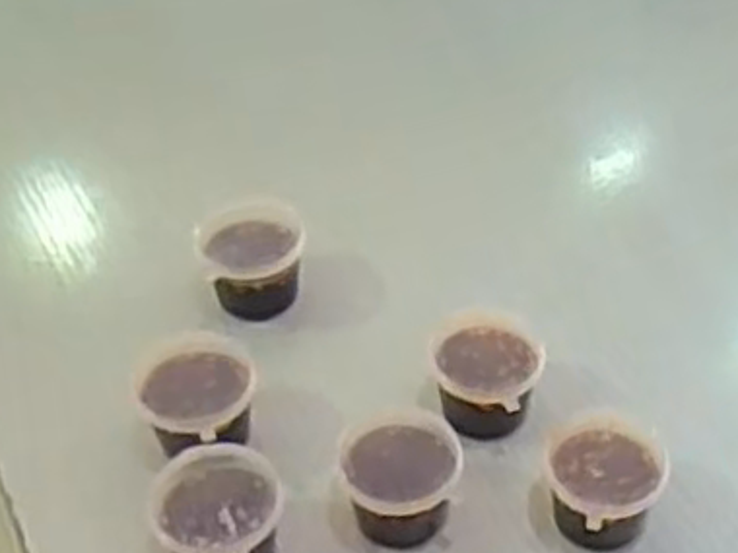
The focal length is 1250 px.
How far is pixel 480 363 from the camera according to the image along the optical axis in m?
0.43

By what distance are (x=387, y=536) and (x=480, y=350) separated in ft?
0.24

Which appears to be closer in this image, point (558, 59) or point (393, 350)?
point (393, 350)

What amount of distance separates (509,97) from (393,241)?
0.15 m

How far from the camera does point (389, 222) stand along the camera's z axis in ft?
2.81

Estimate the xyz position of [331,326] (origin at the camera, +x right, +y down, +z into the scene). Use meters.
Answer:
(-0.014, 0.019, 0.476)

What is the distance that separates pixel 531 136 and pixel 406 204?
0.338 feet

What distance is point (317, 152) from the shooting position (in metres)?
0.80

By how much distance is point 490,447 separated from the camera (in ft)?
1.43

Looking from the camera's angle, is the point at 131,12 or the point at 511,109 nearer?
the point at 131,12

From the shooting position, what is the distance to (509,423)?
1.432 ft

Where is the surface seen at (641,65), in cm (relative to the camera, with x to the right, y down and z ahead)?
(15.6, -12.2, 70.8)

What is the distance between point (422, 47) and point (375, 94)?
4.9 centimetres

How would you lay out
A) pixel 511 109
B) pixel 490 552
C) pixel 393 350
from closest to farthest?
pixel 490 552 < pixel 393 350 < pixel 511 109

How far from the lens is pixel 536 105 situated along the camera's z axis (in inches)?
29.53

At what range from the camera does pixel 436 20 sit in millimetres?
693

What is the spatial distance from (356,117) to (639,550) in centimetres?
41.8

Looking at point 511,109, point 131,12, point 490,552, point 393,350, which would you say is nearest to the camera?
point 490,552

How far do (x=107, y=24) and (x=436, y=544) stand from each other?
40.5cm

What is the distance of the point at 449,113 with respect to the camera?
76.2cm

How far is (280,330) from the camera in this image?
0.48m

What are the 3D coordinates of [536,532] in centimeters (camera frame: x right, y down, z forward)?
(5.6, 8.6, 41.1)
